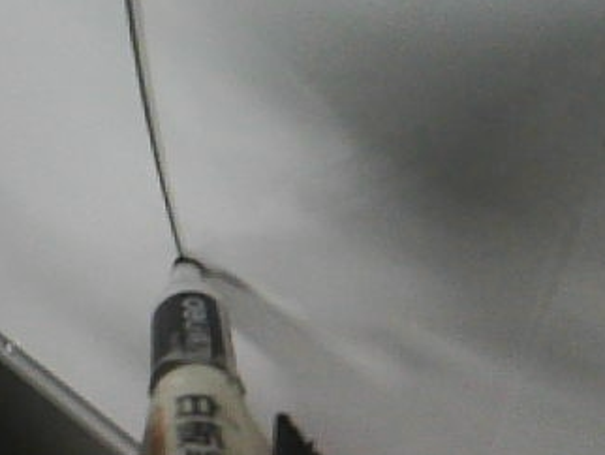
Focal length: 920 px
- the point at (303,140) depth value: 16.3 centimeters
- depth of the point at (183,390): 12.8 centimeters
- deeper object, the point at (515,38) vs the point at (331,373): the point at (331,373)
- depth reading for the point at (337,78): 14.9 centimeters
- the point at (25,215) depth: 25.8 centimeters
